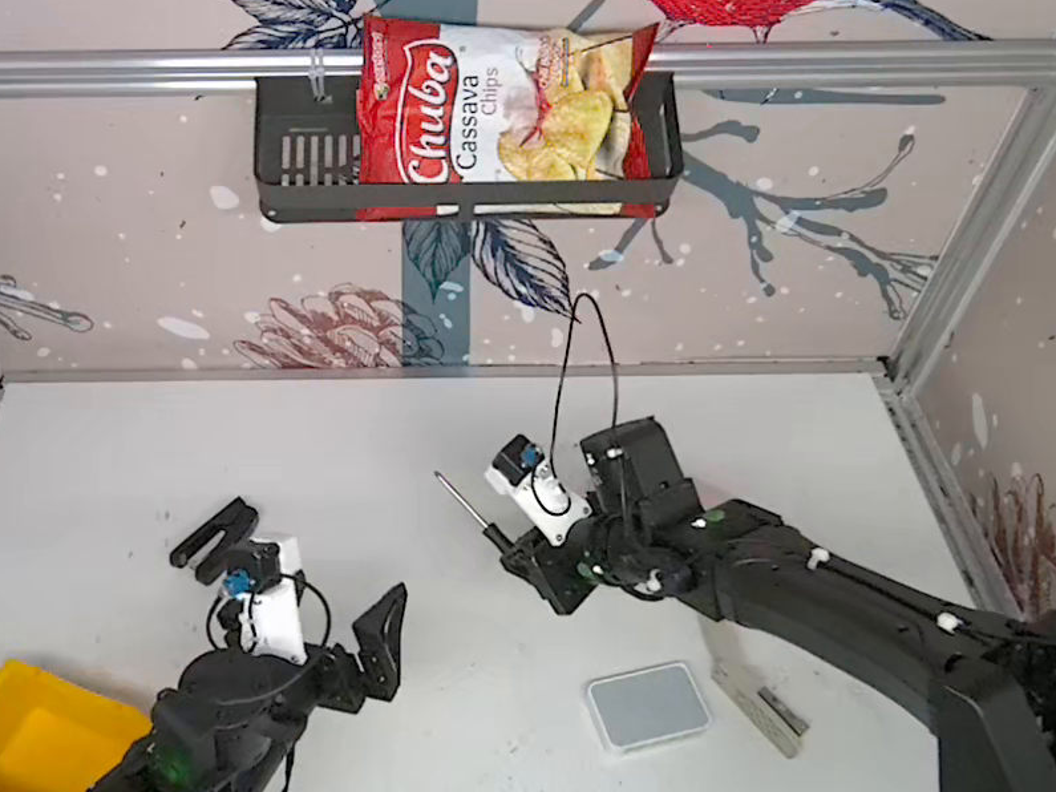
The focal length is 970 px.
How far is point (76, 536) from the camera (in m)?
1.083
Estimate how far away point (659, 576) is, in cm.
68.2
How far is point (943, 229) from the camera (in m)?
1.118
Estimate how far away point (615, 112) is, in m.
0.883
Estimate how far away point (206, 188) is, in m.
1.081
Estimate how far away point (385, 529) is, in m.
1.080
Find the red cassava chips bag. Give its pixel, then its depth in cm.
(441, 101), 89.0 cm
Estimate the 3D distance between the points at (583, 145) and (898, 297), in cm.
55.3
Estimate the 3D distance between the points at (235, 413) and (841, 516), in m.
0.736
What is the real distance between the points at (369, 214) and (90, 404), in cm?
49.9
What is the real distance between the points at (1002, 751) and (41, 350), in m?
1.119
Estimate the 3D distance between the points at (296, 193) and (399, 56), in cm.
16.0
